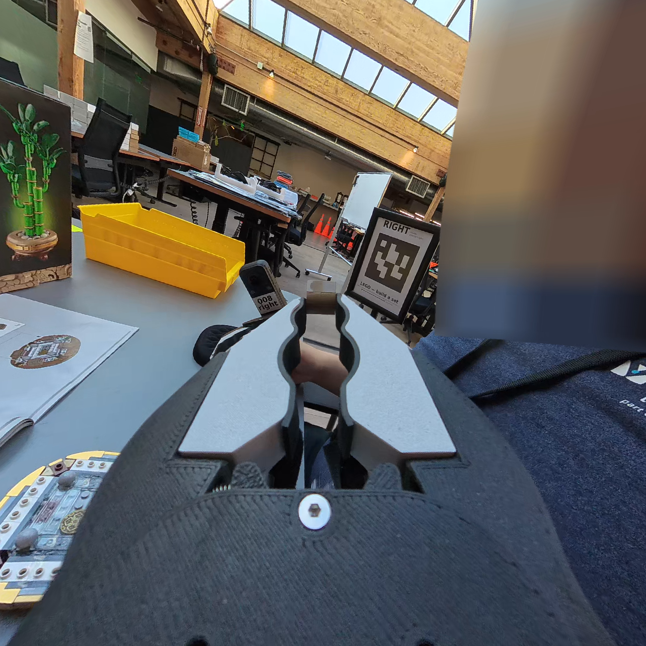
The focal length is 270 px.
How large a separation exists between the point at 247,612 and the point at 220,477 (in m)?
0.026

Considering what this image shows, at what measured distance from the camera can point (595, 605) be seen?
0.444ft

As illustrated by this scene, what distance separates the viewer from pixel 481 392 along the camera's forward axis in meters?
0.245

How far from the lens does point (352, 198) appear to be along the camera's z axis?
3493 mm

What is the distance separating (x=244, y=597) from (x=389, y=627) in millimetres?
21

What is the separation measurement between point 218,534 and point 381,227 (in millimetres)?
930

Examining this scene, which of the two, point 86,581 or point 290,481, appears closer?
point 86,581

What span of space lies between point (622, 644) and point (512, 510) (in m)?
0.167

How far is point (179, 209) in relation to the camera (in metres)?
4.694

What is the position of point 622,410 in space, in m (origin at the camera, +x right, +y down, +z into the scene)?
(0.183, 0.054, 0.165)

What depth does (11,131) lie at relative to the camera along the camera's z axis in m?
0.331

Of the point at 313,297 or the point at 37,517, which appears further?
the point at 37,517

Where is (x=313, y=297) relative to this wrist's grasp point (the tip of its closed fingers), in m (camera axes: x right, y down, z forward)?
(-0.005, 0.001, -0.009)

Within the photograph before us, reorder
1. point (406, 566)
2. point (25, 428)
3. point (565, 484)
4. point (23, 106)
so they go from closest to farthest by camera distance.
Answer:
1. point (406, 566)
2. point (565, 484)
3. point (25, 428)
4. point (23, 106)

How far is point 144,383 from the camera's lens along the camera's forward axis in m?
0.342

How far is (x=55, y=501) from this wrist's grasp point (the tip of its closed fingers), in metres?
0.247

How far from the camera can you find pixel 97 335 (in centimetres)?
38.3

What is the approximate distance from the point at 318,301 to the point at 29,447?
0.296 metres

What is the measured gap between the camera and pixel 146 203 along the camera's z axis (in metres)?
4.218

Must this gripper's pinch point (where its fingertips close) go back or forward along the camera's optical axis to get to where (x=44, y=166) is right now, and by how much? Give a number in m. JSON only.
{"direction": "forward", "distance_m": 0.226}

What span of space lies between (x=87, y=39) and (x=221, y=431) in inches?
216.29

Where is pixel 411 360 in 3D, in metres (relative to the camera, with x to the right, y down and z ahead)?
(0.030, 0.013, 0.090)

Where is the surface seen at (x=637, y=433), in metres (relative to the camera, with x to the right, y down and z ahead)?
(0.181, 0.064, 0.156)

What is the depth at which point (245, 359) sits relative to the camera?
0.092m

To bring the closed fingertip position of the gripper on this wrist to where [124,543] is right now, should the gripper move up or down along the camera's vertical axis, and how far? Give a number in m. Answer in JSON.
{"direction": "down", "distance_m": 0.055}

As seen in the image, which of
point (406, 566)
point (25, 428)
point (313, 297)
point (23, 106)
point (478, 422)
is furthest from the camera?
point (23, 106)

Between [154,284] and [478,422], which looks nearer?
[478,422]
